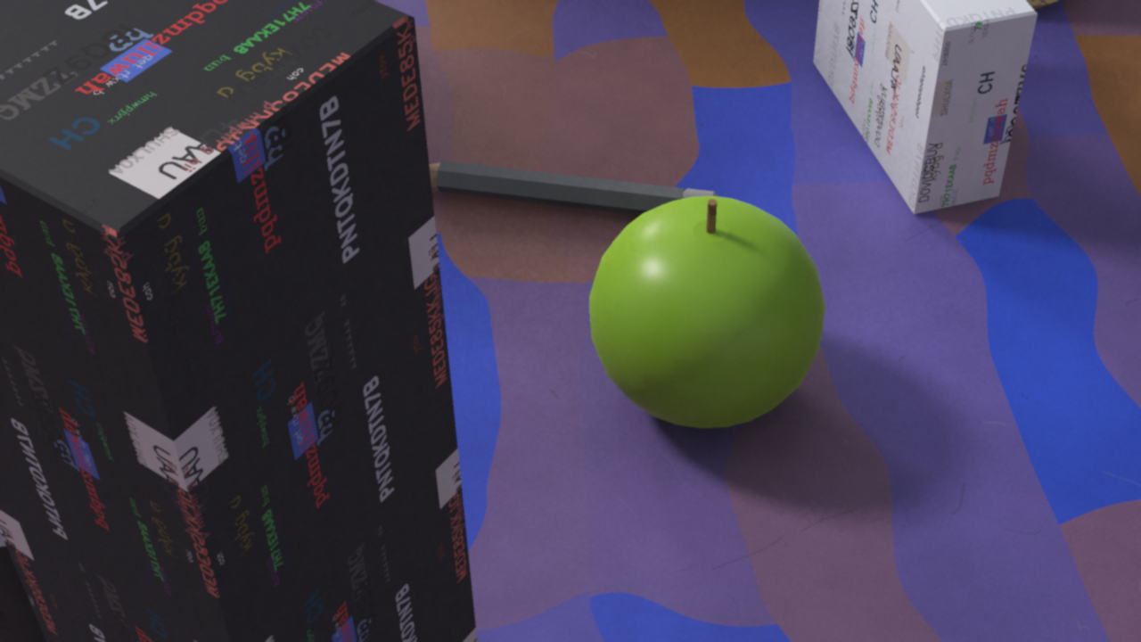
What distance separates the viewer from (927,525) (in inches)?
17.65

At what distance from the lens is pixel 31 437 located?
1.006 feet

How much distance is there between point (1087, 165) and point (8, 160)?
1.311ft

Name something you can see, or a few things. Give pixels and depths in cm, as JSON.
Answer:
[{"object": "box", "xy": [930, 88], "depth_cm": 50.5}]

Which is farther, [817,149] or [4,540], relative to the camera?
[817,149]

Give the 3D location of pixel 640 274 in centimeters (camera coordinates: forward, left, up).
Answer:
(44.2, -1.9, 1.2)

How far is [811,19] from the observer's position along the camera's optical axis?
2.026ft

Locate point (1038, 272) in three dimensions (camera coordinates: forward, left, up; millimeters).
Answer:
(518, -146, 15)

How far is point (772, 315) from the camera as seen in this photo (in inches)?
17.18

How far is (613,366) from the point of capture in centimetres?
45.3

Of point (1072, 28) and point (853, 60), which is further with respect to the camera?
point (1072, 28)

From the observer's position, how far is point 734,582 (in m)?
0.436

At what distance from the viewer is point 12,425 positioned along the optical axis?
30.9cm

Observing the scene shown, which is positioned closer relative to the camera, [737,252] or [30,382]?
[30,382]

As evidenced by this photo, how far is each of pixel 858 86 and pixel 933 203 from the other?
0.052m

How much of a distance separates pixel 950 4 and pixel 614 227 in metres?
0.125

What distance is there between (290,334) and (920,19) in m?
0.283

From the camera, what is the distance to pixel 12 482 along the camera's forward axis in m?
0.329
